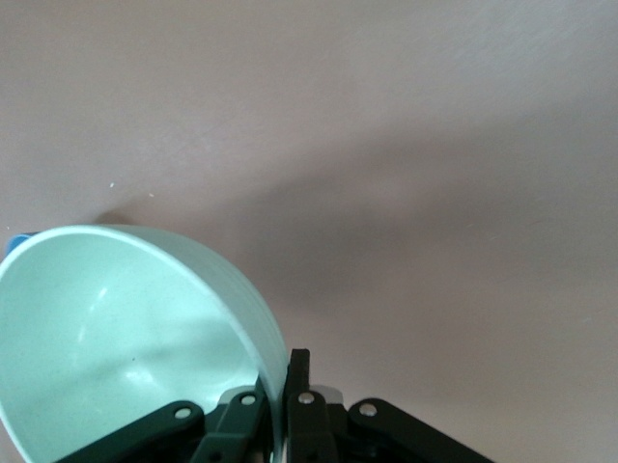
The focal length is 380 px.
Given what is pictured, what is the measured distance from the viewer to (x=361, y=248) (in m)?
0.351

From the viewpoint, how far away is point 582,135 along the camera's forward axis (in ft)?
0.848

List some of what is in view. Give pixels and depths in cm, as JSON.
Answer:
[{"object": "green bowl", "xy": [126, 329], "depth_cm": 18.1}]

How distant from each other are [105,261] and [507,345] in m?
0.325

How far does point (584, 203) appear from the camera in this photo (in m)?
0.271

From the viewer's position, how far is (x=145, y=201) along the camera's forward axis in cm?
43.0

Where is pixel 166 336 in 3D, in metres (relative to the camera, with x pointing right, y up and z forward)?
(-0.073, -0.052, 0.188)

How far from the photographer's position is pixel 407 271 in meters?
0.341

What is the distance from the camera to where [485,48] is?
0.262 m

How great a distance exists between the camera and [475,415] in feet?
1.205

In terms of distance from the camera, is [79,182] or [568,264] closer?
[568,264]

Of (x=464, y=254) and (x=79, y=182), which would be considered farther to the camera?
(x=79, y=182)

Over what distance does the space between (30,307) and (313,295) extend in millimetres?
268

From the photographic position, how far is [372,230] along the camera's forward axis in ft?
1.117

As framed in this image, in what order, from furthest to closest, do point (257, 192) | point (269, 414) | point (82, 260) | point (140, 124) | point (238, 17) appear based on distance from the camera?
1. point (140, 124)
2. point (257, 192)
3. point (238, 17)
4. point (82, 260)
5. point (269, 414)

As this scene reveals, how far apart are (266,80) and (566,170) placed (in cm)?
25.0

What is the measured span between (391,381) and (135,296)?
0.298m

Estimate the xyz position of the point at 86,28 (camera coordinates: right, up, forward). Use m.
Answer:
(-0.230, 0.210, 0.379)
